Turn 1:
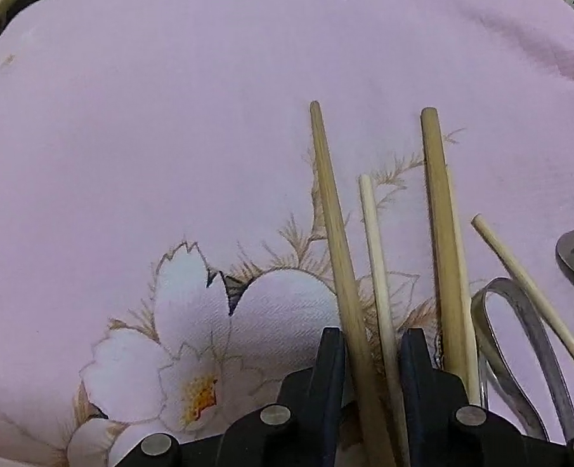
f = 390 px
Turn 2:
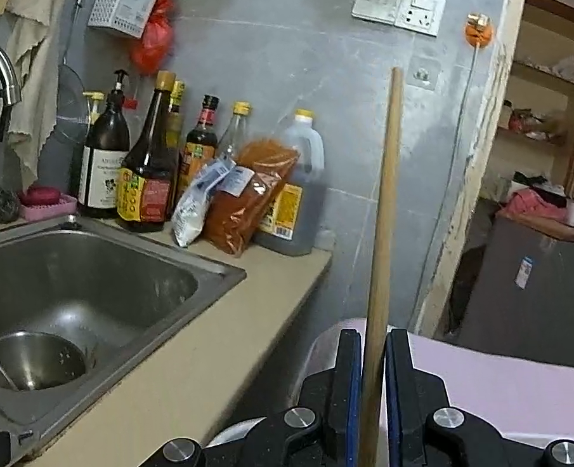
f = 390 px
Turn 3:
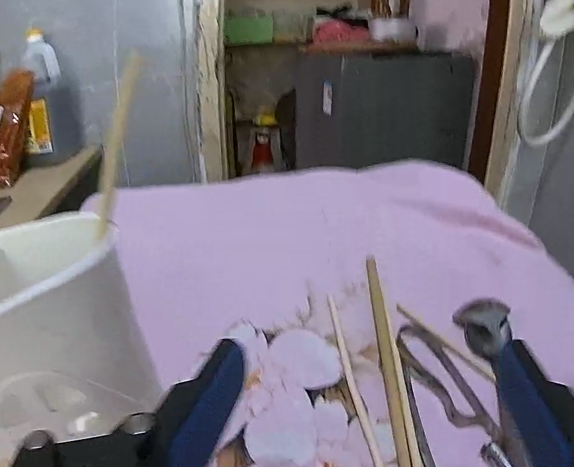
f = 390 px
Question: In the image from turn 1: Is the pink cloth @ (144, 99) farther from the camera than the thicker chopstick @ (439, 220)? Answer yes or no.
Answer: Yes

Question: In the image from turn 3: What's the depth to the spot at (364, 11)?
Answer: 178.4 centimeters

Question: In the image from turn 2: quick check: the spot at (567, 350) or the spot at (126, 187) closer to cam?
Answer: The spot at (126, 187)

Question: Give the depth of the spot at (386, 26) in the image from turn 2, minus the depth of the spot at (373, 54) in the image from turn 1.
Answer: 47.0 centimeters

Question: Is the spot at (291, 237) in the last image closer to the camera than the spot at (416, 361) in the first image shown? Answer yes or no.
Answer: No

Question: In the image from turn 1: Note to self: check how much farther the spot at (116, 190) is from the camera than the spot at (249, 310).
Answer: 2.6 centimeters

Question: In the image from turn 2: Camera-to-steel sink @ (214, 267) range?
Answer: 56.2 centimeters

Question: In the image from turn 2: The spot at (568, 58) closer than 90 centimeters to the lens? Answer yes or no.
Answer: No

